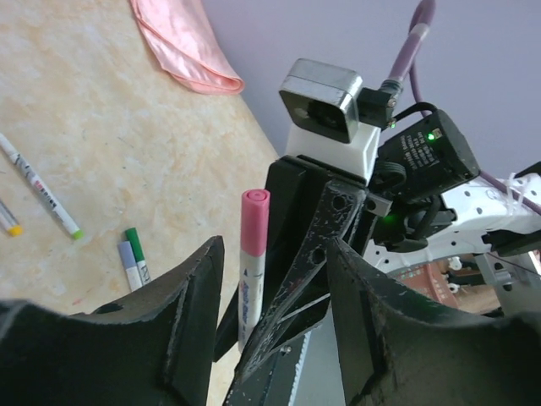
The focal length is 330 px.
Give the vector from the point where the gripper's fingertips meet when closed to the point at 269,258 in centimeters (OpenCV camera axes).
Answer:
(-0.4, 1.4, 5.3)

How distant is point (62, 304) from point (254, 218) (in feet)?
0.886

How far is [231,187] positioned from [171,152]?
0.134 meters

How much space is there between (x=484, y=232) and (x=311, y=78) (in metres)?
0.409

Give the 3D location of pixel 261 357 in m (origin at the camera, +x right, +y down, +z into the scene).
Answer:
(-0.008, 0.088, 0.188)

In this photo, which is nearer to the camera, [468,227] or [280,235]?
[280,235]

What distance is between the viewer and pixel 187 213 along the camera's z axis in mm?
485

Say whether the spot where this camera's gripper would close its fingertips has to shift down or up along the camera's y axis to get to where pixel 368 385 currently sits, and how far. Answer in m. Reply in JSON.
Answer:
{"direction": "down", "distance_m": 0.024}

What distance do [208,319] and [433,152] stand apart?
0.198 metres

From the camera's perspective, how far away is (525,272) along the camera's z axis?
0.861 meters

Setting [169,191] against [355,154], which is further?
[169,191]

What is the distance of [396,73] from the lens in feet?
0.589

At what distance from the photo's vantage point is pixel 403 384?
0.062m

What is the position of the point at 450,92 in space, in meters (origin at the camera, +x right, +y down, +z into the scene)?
(0.354, -0.224, 0.661)

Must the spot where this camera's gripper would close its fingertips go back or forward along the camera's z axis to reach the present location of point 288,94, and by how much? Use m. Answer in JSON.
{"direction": "forward", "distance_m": 0.031}

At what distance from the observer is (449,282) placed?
1386mm

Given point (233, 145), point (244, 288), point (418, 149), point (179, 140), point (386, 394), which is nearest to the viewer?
point (386, 394)

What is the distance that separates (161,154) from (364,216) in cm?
36.4

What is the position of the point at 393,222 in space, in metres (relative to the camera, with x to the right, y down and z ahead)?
(0.108, 0.018, 0.301)

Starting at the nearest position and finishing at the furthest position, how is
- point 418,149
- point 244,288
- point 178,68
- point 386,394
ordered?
point 386,394 → point 244,288 → point 418,149 → point 178,68

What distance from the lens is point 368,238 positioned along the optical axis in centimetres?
21.8

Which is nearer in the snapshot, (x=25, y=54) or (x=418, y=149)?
(x=418, y=149)

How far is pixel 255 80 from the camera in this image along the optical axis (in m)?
0.789

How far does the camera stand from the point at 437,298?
868mm

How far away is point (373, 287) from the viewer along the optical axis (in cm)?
8.8

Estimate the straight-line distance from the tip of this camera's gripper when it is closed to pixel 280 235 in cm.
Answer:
5.6

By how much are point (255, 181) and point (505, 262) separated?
2.488 feet
